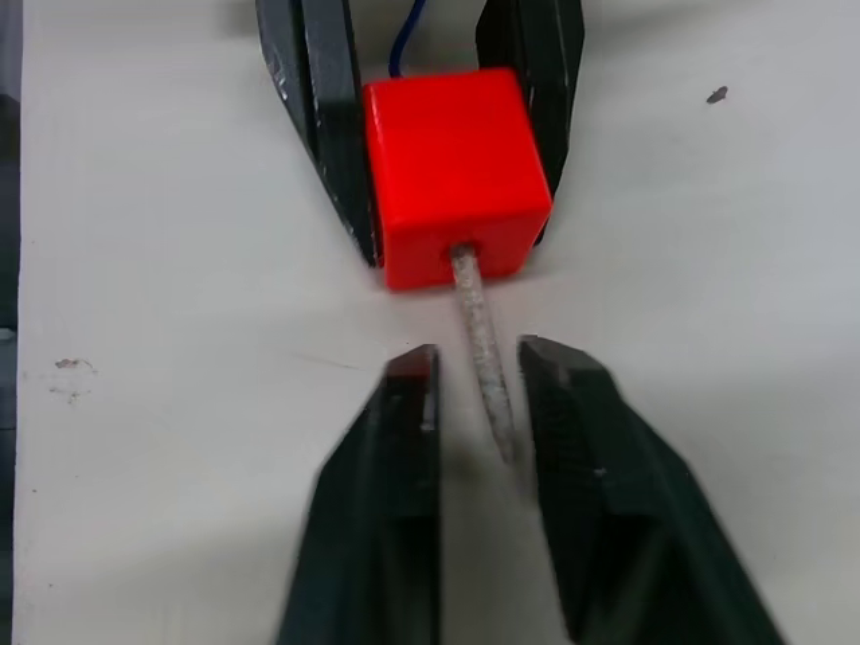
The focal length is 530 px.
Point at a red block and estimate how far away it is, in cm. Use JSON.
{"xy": [454, 161], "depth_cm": 8.9}
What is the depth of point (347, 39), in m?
0.092
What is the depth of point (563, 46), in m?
0.100
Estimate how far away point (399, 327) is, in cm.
10.6
